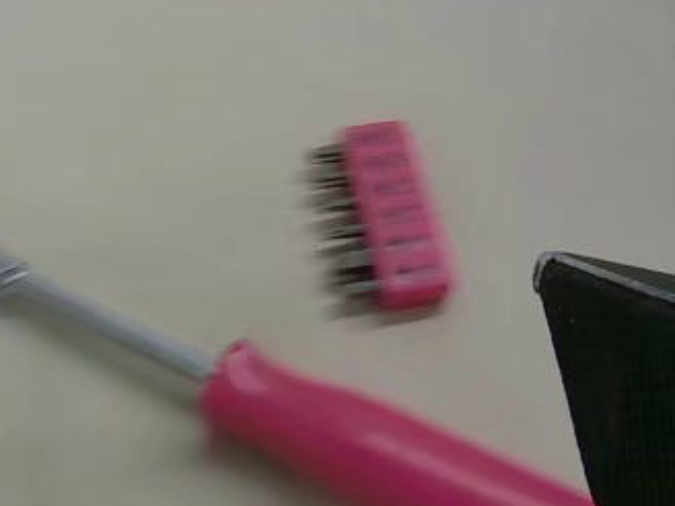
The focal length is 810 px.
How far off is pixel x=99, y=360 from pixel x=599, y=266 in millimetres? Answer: 122 mm
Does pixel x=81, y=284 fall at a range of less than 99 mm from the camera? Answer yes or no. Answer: no
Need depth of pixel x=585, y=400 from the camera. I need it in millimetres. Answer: 93 mm
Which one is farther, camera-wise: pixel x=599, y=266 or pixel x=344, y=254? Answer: pixel x=344, y=254
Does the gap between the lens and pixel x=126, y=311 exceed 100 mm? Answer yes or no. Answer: yes
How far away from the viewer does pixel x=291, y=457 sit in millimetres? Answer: 159 mm
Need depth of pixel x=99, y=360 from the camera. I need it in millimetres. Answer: 180 mm
